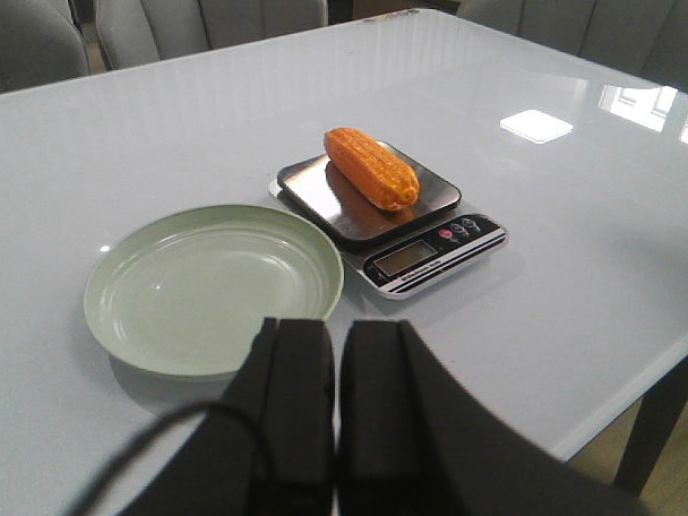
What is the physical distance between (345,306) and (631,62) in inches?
34.75

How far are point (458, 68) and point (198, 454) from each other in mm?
878

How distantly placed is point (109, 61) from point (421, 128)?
2.055ft

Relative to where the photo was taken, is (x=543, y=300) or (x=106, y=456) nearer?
(x=106, y=456)

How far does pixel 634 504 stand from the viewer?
0.206 feet

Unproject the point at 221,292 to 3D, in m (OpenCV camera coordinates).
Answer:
(-0.099, 0.028, 0.449)

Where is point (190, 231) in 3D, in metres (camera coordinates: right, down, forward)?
(-0.138, -0.024, 0.500)

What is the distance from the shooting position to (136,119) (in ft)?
2.336

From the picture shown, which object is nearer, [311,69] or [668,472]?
[311,69]

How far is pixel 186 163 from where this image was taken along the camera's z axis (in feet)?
2.056

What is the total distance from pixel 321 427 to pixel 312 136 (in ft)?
2.049

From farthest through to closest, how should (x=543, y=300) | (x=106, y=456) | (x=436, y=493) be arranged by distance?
1. (x=543, y=300)
2. (x=106, y=456)
3. (x=436, y=493)

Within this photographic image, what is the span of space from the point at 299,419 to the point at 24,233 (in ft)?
1.732

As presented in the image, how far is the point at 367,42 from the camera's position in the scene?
953 mm

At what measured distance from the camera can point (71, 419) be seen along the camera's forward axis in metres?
0.369

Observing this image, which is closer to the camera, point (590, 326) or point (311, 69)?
point (590, 326)

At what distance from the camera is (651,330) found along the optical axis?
1.439 ft

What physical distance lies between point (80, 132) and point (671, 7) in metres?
0.968

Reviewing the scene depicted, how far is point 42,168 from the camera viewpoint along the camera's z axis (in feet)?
2.017

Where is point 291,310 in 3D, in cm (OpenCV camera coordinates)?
(-4.1, 4.1, 43.3)

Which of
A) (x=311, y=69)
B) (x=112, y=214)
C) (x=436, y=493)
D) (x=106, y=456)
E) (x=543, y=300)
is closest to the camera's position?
(x=436, y=493)

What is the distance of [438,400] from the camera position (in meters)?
0.083

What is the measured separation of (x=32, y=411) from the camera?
14.68 inches
